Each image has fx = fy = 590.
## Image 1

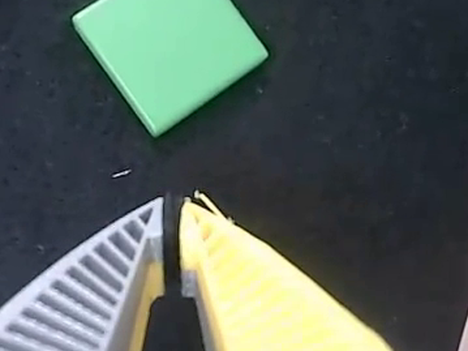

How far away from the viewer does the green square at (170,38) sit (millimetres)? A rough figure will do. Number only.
141
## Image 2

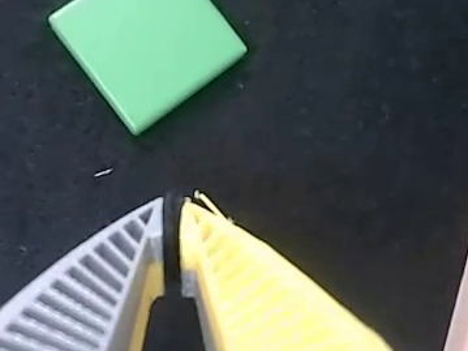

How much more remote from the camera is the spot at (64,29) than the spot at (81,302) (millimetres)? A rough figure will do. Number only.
39
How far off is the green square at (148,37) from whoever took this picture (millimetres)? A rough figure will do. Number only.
141
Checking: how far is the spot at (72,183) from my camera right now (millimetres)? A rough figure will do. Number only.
144
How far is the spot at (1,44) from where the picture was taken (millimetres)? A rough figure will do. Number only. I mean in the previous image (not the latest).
142
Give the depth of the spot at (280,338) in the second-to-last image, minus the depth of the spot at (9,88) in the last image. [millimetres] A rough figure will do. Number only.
-48
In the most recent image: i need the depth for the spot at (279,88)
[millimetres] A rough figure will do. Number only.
153
